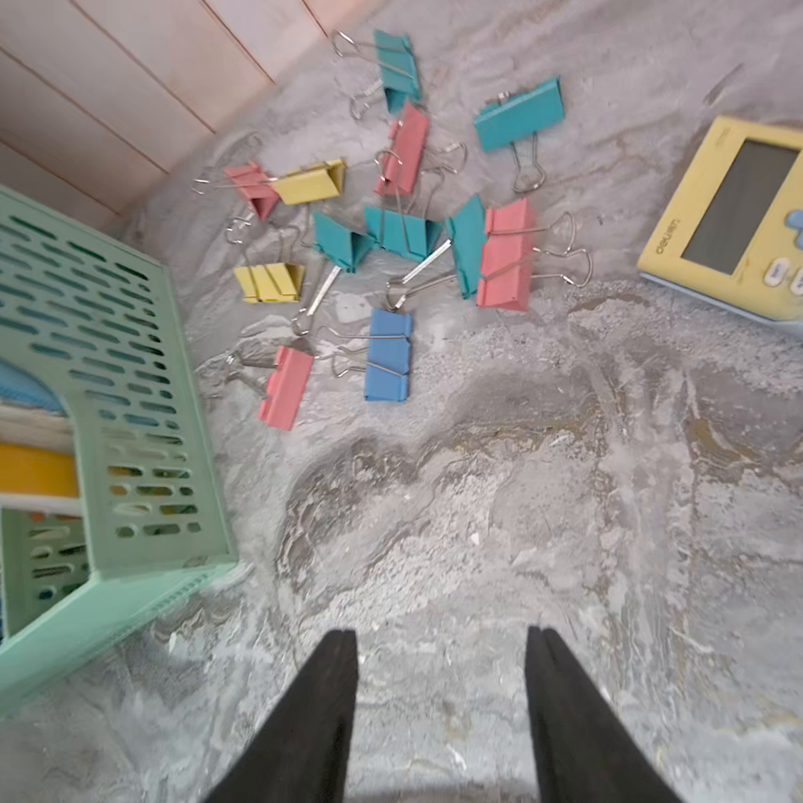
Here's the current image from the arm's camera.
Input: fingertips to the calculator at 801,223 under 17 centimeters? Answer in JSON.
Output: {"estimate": false}
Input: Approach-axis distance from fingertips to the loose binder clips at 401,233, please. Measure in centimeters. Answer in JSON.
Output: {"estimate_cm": 23.9}
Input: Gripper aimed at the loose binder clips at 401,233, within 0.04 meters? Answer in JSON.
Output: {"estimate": false}
